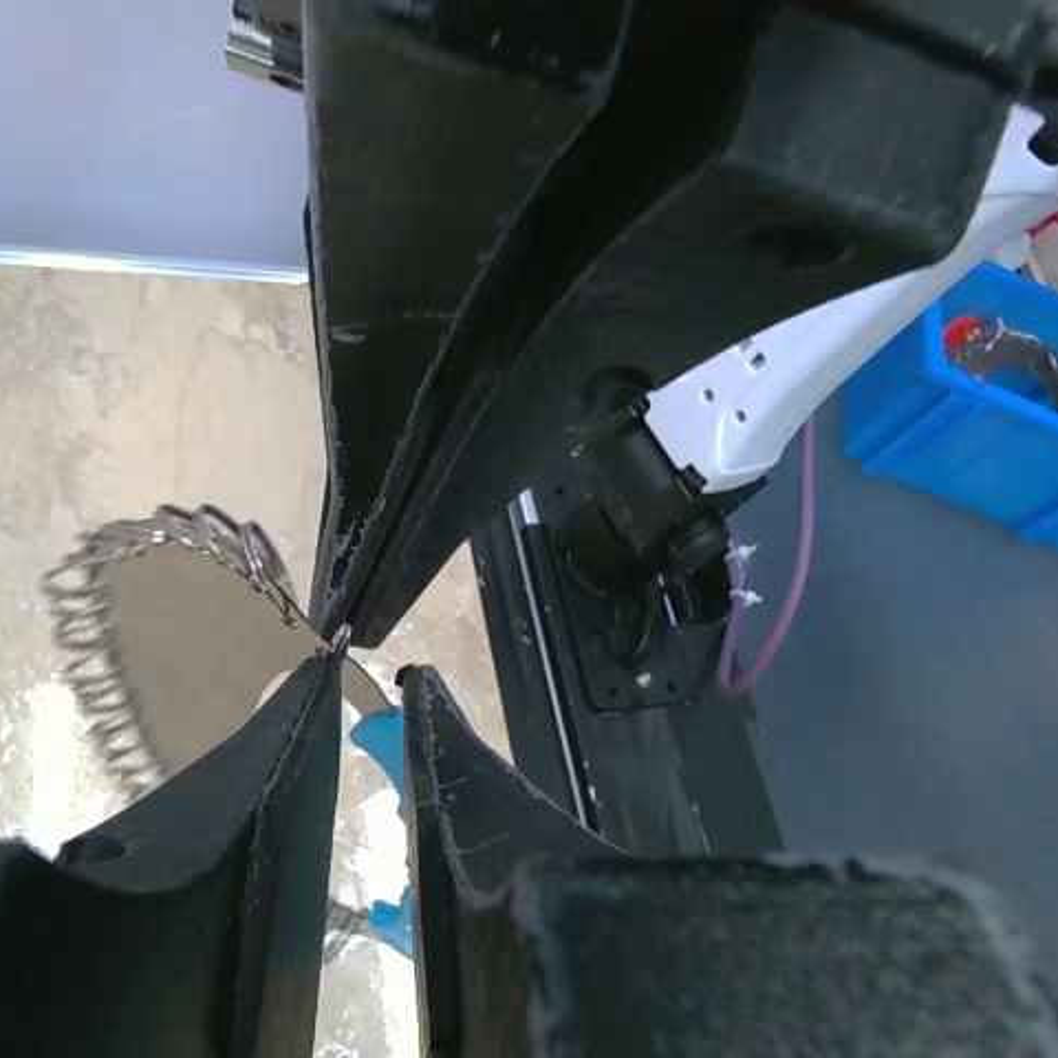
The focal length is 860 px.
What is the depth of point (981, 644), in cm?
61.4
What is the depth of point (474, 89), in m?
0.063
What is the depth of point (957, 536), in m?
0.662
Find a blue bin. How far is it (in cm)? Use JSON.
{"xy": [973, 441], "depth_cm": 61.1}
